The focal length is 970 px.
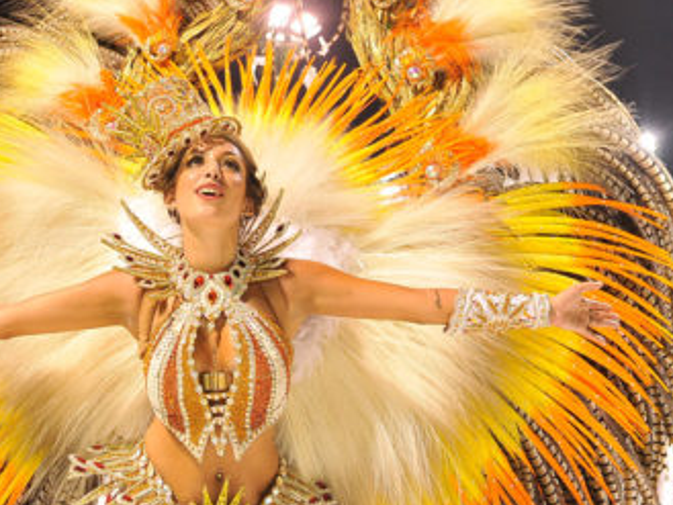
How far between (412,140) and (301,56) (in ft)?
1.05

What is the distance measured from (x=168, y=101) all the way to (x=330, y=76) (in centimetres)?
41

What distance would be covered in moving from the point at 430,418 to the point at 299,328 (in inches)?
12.2

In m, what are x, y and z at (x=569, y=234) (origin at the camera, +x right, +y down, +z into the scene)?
(0.48, -0.04, 2.10)

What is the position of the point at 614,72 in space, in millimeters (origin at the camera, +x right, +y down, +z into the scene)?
(616, -402, 2269)

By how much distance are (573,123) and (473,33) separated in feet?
0.91

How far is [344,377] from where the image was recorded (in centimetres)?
193

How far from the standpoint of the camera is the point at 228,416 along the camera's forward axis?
1.75 metres

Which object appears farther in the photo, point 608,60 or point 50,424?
point 608,60

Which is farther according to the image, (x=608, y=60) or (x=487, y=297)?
(x=608, y=60)

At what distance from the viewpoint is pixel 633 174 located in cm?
216

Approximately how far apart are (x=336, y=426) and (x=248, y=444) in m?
0.21

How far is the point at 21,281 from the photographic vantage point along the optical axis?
191 cm

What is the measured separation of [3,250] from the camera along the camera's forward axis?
192cm

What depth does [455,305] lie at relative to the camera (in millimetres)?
1796

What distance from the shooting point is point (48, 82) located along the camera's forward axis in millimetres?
2015

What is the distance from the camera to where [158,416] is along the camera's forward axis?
1787mm

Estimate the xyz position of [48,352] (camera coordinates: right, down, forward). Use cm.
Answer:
(-59, 21, 193)

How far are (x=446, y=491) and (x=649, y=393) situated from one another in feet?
1.57

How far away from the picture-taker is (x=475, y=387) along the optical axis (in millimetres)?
1946
